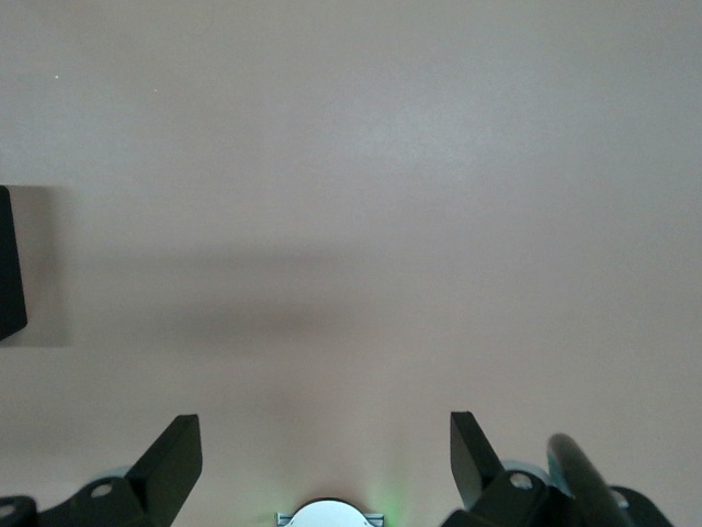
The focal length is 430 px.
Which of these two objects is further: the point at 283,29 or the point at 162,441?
the point at 283,29

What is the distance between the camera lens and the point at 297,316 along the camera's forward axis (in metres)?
0.668

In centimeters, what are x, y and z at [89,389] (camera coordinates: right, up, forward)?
(-43.7, -20.5, 69.5)

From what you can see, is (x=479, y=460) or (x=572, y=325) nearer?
(x=479, y=460)

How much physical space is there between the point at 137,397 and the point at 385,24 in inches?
27.32

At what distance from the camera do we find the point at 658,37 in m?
0.590

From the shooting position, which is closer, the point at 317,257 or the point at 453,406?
the point at 317,257

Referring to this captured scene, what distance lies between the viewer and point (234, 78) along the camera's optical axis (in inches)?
23.77

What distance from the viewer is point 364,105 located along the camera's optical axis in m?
0.610

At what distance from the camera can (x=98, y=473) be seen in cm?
72.4

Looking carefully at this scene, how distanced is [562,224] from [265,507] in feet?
2.230

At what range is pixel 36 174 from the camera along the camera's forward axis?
63.0cm

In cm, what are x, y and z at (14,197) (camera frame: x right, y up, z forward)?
(-51.3, 10.3, 63.6)

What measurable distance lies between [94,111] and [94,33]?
10.6 centimetres

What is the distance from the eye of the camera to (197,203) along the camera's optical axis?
63.7 cm

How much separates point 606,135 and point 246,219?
0.545 metres

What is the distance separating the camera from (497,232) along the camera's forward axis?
64.2 centimetres
